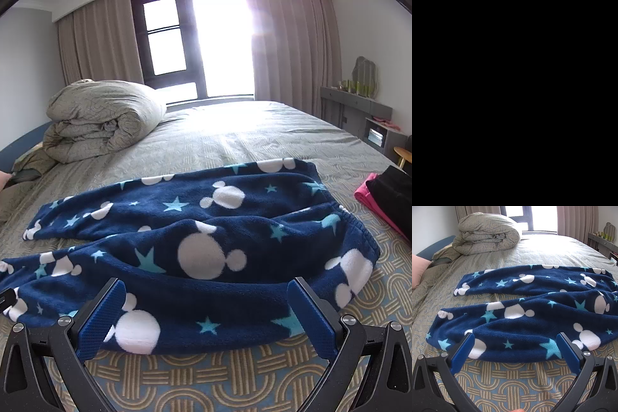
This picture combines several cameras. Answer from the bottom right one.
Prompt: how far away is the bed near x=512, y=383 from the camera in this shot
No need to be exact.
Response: The depth is 16 centimeters.

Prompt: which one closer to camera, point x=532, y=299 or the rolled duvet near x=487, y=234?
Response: Point x=532, y=299, I think.

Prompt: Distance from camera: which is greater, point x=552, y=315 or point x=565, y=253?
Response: Point x=565, y=253 is farther.

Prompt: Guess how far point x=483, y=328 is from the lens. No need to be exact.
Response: Roughly 24 centimeters.

